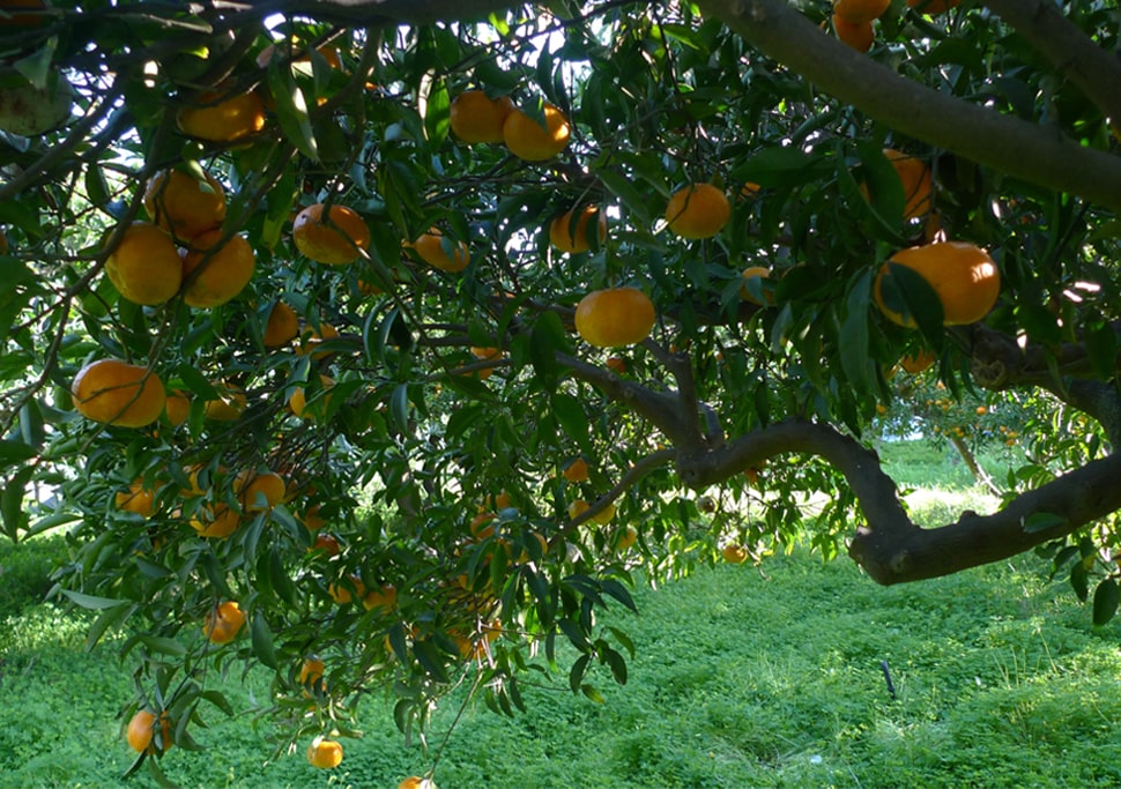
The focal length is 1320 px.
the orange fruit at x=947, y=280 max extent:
7.5 cm
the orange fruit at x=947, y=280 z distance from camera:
78.7 cm
